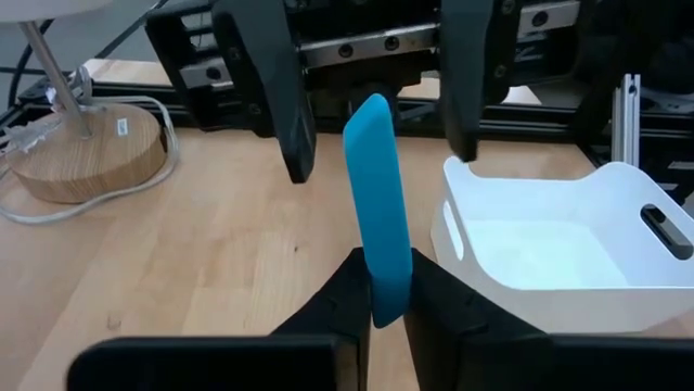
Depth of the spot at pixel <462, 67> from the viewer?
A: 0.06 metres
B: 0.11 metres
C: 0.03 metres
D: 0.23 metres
B
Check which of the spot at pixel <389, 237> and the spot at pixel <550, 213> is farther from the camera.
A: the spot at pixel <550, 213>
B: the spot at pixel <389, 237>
A
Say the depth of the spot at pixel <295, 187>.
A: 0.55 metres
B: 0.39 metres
B
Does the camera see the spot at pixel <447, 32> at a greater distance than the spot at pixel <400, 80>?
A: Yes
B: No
B
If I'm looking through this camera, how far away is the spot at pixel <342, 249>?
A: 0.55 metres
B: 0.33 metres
B
